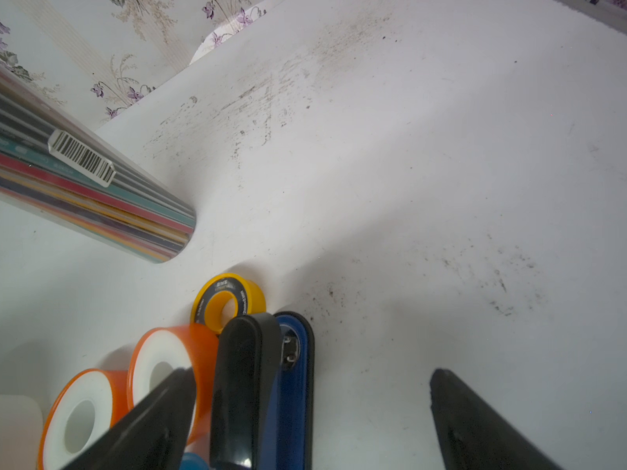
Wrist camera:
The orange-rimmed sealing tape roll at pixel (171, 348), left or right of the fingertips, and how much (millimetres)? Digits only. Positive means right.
-88
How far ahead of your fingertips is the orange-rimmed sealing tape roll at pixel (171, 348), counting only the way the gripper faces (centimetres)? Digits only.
5.8
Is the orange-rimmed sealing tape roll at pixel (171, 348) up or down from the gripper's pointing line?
down
